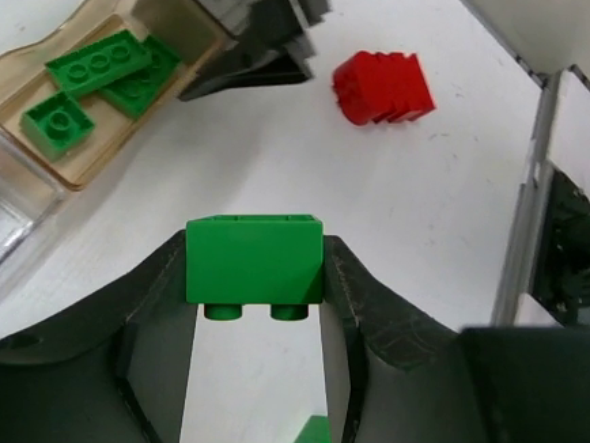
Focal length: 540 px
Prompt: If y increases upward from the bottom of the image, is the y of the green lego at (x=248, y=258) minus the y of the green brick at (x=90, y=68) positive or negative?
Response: negative

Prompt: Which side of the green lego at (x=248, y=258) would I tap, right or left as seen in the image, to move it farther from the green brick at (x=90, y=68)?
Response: left

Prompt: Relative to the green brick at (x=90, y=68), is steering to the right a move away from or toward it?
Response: away from

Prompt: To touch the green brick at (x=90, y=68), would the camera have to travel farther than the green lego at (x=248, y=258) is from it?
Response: yes

